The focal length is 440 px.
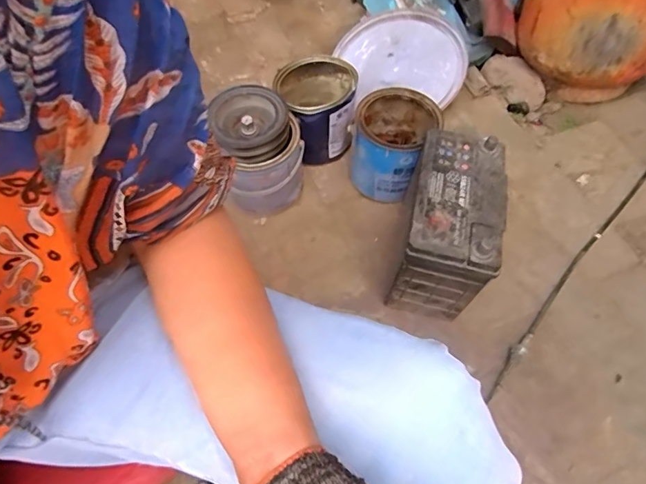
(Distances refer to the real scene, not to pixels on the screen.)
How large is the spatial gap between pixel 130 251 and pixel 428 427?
29.1 centimetres

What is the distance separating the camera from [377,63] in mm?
1019

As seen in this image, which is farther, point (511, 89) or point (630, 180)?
point (511, 89)

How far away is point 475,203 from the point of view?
0.633 m

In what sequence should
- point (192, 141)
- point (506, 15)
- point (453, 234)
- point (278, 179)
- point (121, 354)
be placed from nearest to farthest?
point (192, 141)
point (121, 354)
point (453, 234)
point (278, 179)
point (506, 15)

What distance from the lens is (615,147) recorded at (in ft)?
3.126

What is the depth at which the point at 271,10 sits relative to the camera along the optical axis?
1241 millimetres

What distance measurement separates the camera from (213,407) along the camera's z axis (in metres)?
0.279

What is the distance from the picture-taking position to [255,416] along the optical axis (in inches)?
10.29

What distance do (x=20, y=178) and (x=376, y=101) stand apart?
29.05 inches

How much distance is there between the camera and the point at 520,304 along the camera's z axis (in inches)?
30.32

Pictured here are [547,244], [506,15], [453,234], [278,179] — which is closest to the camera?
[453,234]

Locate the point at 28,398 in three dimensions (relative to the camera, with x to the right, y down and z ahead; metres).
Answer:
(-0.217, 0.115, 0.321)

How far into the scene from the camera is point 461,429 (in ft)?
0.943

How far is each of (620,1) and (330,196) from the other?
2.148ft

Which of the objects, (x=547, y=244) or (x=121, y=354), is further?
(x=547, y=244)

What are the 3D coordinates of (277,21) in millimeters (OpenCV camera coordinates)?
(-132, -627, 1221)

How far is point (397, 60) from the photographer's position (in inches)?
39.33

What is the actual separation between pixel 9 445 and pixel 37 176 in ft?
0.959

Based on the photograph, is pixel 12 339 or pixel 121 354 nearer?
pixel 12 339

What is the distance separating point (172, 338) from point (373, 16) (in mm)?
995

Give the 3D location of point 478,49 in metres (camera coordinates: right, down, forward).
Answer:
(0.378, -0.472, 1.071)

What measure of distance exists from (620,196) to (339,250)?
57.4 cm
